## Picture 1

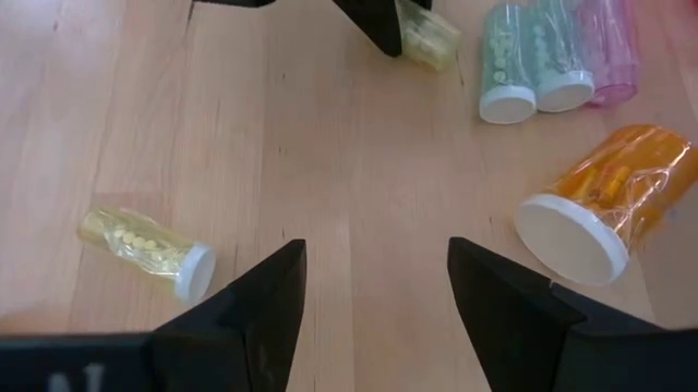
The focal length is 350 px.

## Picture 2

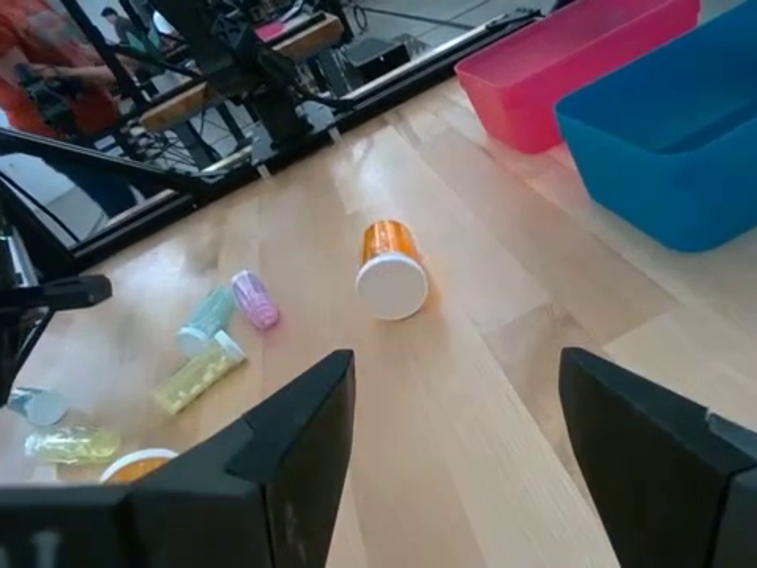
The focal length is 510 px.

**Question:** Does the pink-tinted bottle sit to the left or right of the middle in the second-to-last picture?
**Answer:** right

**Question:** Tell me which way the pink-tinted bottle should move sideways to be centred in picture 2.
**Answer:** right

